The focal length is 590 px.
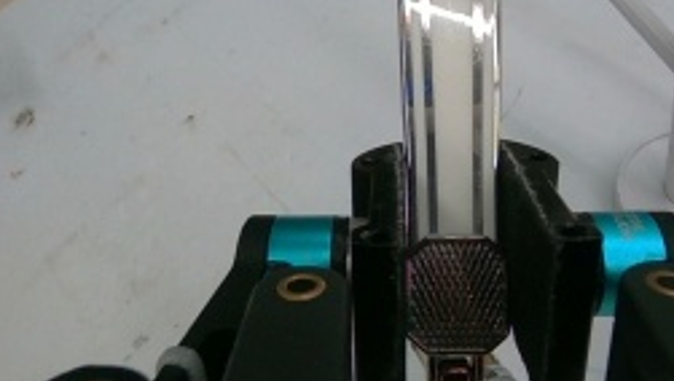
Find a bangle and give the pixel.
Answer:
(444,52)

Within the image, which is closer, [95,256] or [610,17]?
[610,17]

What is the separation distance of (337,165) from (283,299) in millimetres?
255

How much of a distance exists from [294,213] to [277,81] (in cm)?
9.9

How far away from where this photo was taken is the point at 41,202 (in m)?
0.398

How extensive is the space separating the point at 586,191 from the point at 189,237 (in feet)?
0.695

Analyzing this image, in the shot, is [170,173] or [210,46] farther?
[210,46]

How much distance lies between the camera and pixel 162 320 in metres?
0.312

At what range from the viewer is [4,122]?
18.33 inches

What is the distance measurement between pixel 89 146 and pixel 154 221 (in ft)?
0.322

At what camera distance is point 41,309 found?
34.9cm

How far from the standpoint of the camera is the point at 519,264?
0.085 meters

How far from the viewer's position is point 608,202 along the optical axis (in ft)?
0.828

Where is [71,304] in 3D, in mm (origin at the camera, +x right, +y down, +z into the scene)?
(-148, 64, 343)

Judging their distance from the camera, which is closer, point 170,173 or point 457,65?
point 457,65

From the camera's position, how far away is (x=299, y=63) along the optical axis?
1.234 ft

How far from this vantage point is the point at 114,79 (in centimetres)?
44.2

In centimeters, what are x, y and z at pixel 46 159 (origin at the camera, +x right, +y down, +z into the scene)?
(-19.9, -2.2, 42.1)
